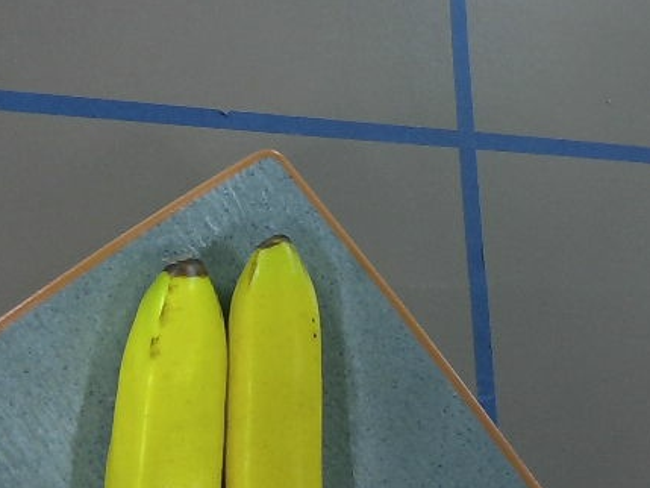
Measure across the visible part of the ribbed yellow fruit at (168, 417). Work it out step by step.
Actual size ≈ 3.8 cm
Edge pixels: (114, 416), (223, 419)
Apparent size = √((223 - 114)² + (419 - 416)²) = 109 px
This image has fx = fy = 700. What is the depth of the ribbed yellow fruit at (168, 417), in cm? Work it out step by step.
Depth = focal length × actual size / apparent size = 700 × 3.8 / 109 = 24.4 cm
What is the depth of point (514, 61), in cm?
41.2
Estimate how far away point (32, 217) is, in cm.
32.1
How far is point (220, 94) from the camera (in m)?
0.358
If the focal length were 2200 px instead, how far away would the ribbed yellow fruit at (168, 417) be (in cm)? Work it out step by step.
Depth = focal length × actual size / apparent size = 2200 × 3.8 / 109 = 76.7 cm
